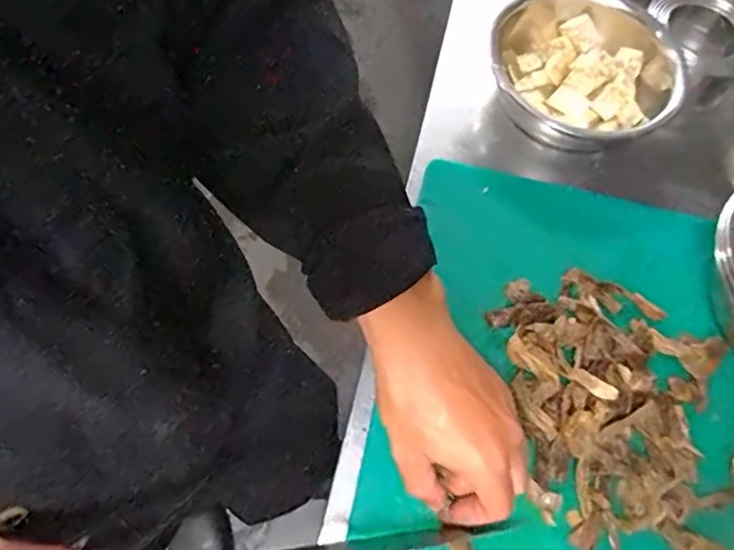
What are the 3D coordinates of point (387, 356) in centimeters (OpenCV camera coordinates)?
(1.2, 4.5, 35.2)

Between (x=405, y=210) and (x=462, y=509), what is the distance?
7.53 inches

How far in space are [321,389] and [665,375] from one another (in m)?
0.381

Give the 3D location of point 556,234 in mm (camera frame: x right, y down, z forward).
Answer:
(155, -34, 493)

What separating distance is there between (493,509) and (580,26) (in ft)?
1.508

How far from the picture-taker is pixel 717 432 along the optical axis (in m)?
0.440

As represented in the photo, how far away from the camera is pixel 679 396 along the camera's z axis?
17.63 inches

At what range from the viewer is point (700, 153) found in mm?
555

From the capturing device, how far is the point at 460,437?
348mm

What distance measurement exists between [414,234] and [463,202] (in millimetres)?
150

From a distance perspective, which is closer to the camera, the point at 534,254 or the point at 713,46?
the point at 534,254

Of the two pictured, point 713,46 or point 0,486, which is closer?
point 0,486

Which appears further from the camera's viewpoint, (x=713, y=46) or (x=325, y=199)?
(x=713, y=46)

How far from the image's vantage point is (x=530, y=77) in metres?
0.572

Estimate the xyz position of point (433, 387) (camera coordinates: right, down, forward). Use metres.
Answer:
(0.038, 0.062, 0.350)

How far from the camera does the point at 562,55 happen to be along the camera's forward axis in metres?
0.572

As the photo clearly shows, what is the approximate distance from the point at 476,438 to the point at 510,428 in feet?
0.082

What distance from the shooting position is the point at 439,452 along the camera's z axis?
0.350 meters

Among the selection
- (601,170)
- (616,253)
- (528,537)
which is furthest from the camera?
(601,170)

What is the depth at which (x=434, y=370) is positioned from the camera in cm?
35.2

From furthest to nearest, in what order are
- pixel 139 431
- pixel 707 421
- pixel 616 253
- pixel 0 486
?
pixel 616 253 > pixel 707 421 > pixel 139 431 > pixel 0 486

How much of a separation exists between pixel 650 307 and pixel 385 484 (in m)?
0.244

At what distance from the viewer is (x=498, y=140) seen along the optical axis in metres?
0.601
